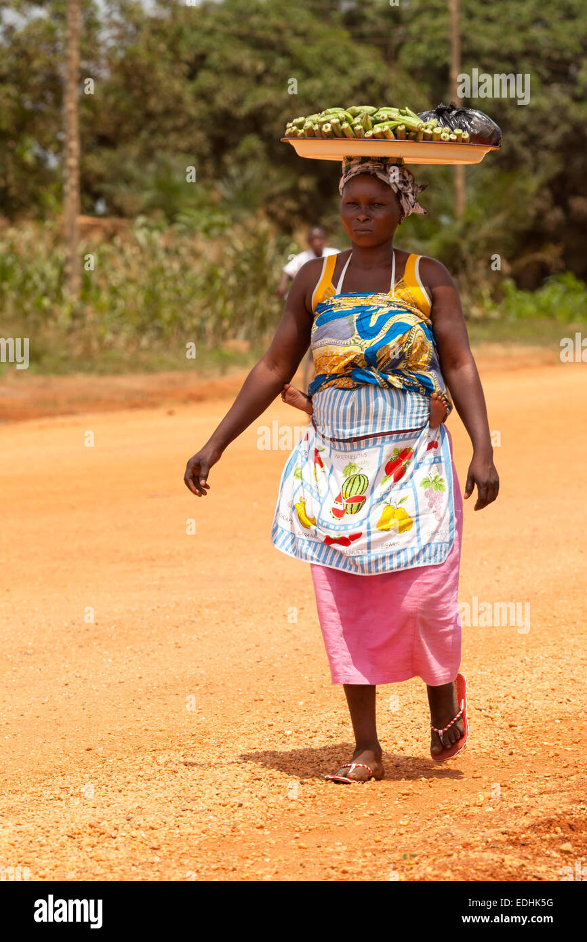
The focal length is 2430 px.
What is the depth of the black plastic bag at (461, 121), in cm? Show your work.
Opposite edges: (422, 112), (499, 146)
Actual size ≈ 25.1 cm
Apparent size = √((499 - 422)² + (146 - 112)²) = 84 px
Depth = focal length × actual size / apparent size = 2430 × 25.1 / 84 = 726.1 cm
